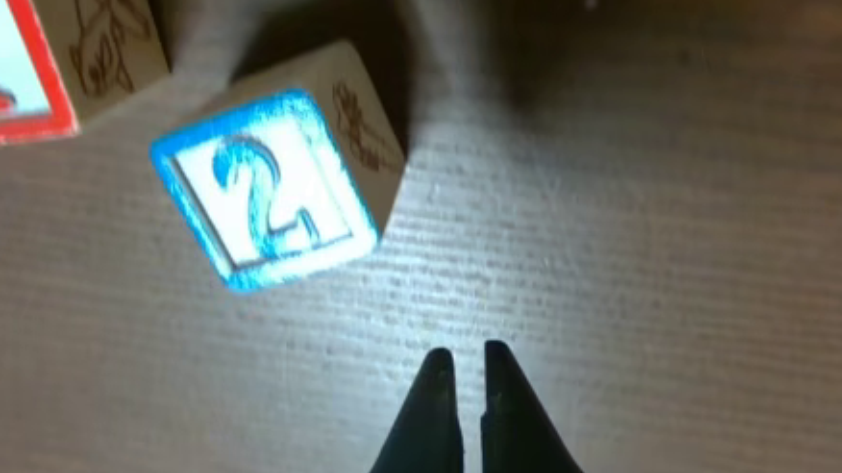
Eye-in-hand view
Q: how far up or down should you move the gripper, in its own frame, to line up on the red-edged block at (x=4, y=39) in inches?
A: up: 2.0
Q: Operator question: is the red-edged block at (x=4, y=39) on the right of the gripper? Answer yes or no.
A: no
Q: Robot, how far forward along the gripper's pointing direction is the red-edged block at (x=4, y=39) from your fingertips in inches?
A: 0.8
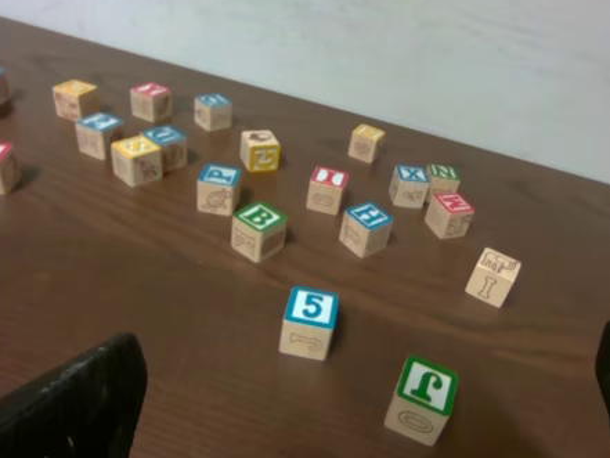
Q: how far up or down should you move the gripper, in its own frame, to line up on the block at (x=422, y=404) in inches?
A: down: 4.7
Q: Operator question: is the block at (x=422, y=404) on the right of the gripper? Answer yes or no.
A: yes
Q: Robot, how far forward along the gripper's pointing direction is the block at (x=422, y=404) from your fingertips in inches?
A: 3.9
